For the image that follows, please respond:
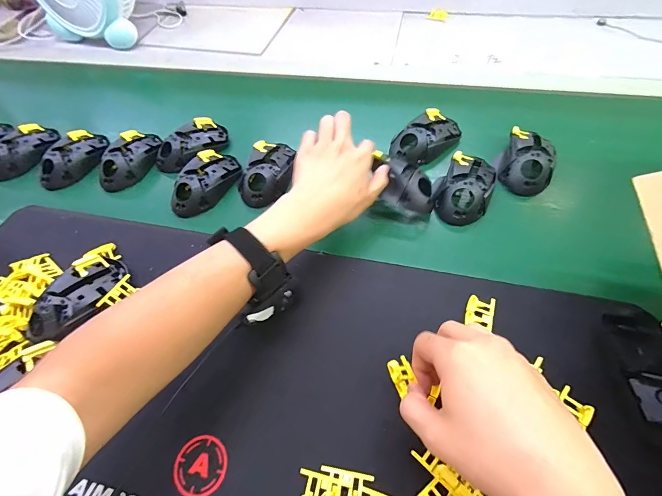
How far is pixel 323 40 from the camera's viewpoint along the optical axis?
0.709 m

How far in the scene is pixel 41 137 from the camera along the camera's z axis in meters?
0.573

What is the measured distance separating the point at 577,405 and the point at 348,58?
0.661 meters

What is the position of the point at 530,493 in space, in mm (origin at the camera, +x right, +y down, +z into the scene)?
(104, 128, 177)

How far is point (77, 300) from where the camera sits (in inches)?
14.72

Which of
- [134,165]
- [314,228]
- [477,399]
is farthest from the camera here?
[134,165]

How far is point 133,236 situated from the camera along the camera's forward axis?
453 millimetres

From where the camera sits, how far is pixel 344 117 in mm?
399

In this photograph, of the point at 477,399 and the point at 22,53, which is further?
the point at 22,53

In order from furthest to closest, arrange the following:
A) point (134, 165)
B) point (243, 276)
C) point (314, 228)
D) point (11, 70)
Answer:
point (11, 70) → point (134, 165) → point (314, 228) → point (243, 276)

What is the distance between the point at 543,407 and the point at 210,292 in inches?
9.48

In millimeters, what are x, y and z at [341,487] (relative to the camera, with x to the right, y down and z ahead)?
(9, 199, 282)

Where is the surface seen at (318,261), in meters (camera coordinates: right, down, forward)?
(-0.015, 0.017, 0.409)

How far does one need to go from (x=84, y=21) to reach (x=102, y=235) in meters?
0.594

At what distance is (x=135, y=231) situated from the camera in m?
0.458

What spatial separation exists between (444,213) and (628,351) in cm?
22.3

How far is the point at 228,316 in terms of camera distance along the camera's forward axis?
297 millimetres

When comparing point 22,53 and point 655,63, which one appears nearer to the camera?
point 655,63

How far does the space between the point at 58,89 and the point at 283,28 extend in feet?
1.873

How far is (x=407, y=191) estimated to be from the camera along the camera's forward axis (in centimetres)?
41.6

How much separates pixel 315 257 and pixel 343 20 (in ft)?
2.100

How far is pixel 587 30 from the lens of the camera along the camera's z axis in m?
0.671

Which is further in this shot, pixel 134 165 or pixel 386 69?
pixel 386 69
